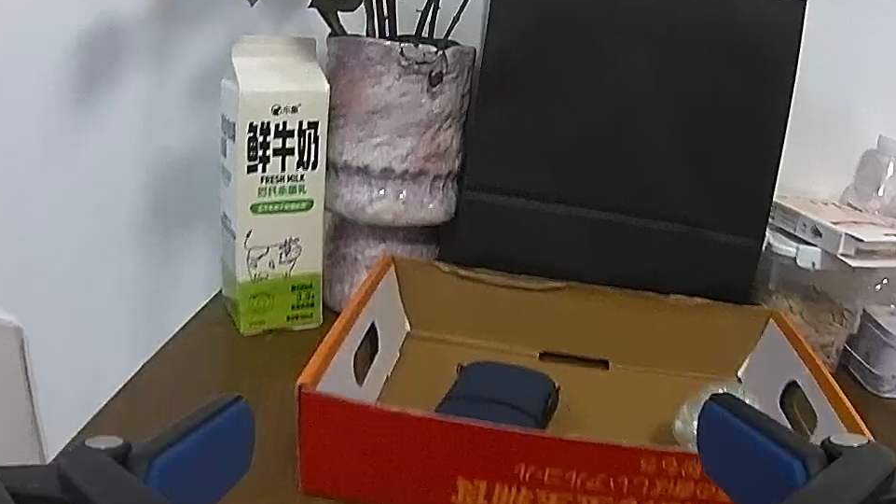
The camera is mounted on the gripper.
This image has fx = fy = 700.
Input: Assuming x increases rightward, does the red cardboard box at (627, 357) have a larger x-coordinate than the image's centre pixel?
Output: yes
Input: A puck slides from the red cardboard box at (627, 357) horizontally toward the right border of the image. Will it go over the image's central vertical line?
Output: no
